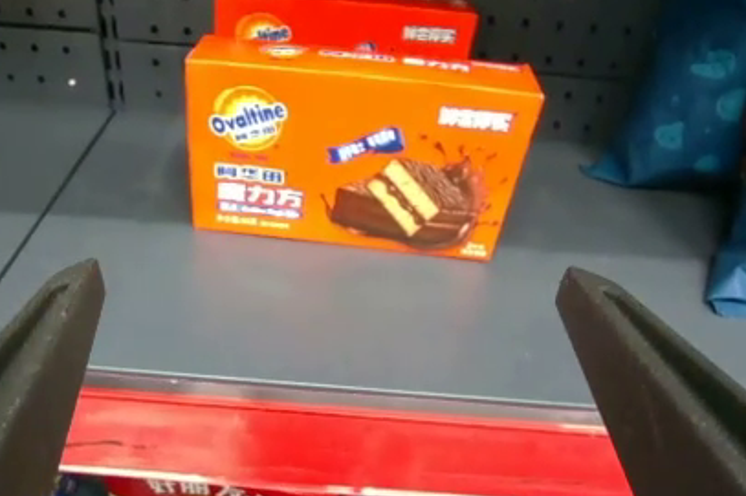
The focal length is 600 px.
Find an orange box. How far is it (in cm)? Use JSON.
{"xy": [358, 147], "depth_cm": 27.5}
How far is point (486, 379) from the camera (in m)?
0.252
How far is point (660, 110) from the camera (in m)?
0.360
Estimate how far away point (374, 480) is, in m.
0.252
